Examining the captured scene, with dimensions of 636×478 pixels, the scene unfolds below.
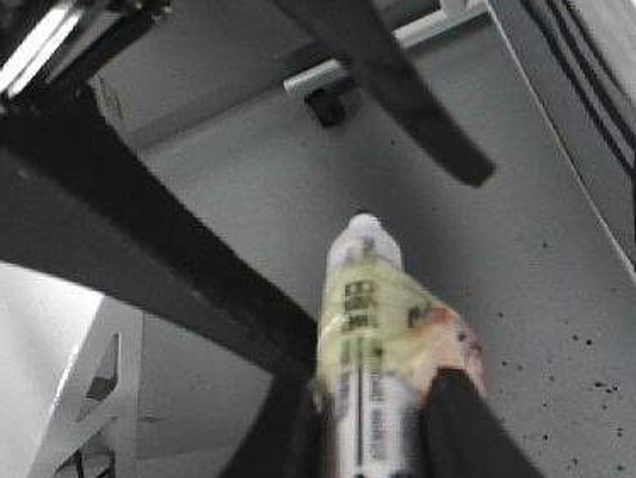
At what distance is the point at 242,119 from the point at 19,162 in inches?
52.05

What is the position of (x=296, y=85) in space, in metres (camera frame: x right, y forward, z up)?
(-0.035, 1.366, 0.252)

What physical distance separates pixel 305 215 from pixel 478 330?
1.129 feet

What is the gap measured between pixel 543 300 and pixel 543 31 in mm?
649

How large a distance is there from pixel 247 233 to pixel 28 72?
3.980 feet

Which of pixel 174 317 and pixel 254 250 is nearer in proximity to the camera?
pixel 174 317

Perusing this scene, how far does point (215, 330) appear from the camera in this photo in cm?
16.6

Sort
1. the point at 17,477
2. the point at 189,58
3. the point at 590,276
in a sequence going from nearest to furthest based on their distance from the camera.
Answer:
the point at 17,477, the point at 590,276, the point at 189,58

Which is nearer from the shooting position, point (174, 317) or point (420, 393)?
point (420, 393)

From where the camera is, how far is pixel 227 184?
4.644 feet

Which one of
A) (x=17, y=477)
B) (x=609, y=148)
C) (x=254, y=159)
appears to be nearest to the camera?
(x=17, y=477)

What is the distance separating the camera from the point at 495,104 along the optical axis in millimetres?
1304

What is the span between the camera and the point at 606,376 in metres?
1.091

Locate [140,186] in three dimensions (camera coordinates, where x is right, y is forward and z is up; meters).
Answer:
(-0.034, 0.164, 0.010)

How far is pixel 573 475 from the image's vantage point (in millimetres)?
1055

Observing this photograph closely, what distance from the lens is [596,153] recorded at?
1.916 feet

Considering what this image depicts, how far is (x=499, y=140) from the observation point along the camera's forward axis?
50.38 inches

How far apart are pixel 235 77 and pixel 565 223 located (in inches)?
22.64

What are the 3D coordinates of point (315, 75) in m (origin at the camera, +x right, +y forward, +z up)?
(-0.004, 1.349, 0.266)

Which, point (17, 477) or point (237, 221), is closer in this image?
point (17, 477)

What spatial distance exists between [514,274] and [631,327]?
176 mm

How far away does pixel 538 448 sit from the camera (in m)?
1.084

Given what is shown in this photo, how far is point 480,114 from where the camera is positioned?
4.282 ft
